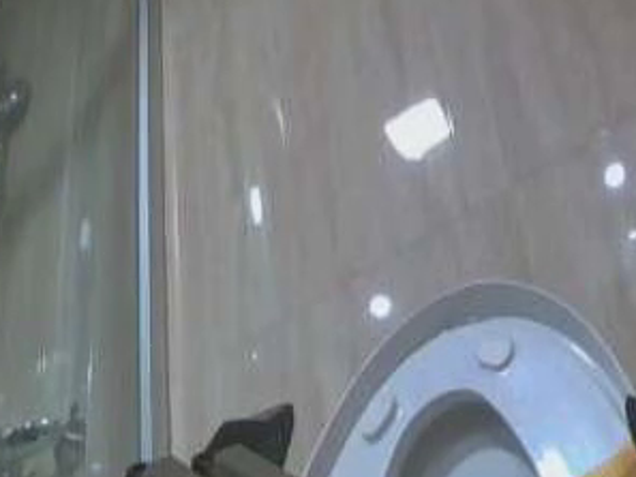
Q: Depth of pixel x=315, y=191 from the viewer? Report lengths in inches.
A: 48.0 in
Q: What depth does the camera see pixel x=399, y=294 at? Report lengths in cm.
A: 105.3 cm
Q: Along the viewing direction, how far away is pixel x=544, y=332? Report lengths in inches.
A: 24.4 in
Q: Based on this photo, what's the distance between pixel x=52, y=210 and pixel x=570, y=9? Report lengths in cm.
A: 90.3 cm
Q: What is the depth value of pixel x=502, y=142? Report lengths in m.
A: 1.032 m
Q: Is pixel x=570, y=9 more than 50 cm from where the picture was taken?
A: Yes
